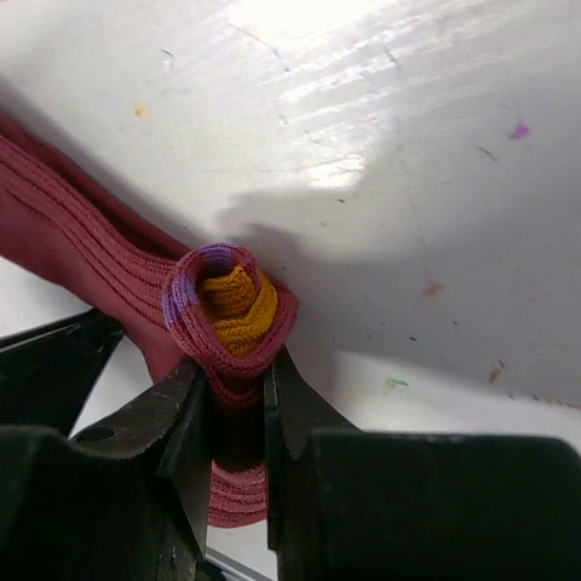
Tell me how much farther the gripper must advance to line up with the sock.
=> 6 cm.
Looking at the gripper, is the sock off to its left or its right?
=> Left.
